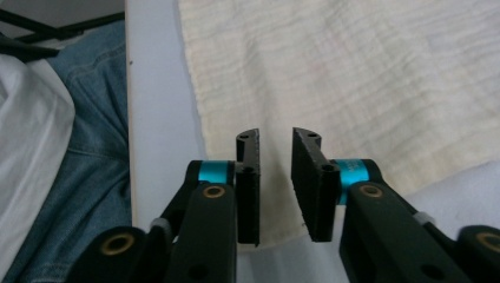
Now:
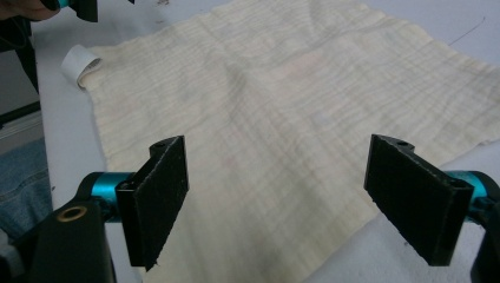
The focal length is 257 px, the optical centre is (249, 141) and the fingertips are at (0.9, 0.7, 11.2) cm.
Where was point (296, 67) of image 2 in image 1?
out of view
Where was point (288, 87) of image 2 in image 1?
[405, 2]
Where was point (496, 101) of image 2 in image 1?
out of view
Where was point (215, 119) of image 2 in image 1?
[307, 23]
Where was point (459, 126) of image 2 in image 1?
out of view
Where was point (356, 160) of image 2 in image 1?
[481, 96]
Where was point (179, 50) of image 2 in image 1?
out of view
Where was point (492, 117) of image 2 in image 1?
out of view
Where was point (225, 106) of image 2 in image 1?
[322, 12]
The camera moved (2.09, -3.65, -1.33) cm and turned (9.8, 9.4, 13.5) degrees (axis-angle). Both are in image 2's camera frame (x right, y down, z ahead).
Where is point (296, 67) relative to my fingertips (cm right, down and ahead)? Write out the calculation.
Match in image 1: out of view, so can't triangulate
Depth by eye ≈ 22.8 cm
Right of the camera = (x − centre x) × depth ÷ focal length = (296 − 249) × 22.8 ÷ 257 = 4.2 cm
Down from the camera = (y − centre y) × depth ÷ focal length = (67 − 141) × 22.8 ÷ 257 = -6.6 cm
From the fingertips = (right, down, depth) − fingertips = (4.2, -6.6, 22.8) − (0.9, 0.7, 11.2) = (3.3, -7.3, 11.6) cm
Between the fingers? no
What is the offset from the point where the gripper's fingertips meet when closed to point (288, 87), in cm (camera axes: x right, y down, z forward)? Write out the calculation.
Match in image 1: (405, 2)
Lens distortion: small
Without the rotation = (405, 2) rotated by (-9.8, -9.4, -13.5) degrees = (317, 39)
Parallax in y = 39 − 87 = -48 px
Pixels from centre = 39 − 141 = -102 px
Depth = (focal length × move down − pixels from centre × move ahead) ÷ parallax = (257 × (-3.65) − (-102) × (-1.33)) ÷ (-48) = (-938.05 − 135.66) ÷ (-48) = -1073.71 ÷ (-48) = 22.4 cm
Right of the camera = (x − centre x) × depth ÷ focal length = (288 − 249) × 22.4 ÷ 257 = 3.4 cm
Down from the camera = (y − centre y) × depth ÷ focal length = (87 − 141) × 22.4 ÷ 257 = -4.7 cm
From the fingertips = (right, down, depth) − fingertips = (3.4, -4.7, 22.4) − (0.9, 0.7, 11.2) = (2.5, -5.4, 11.2) cm
Between the fingers? no
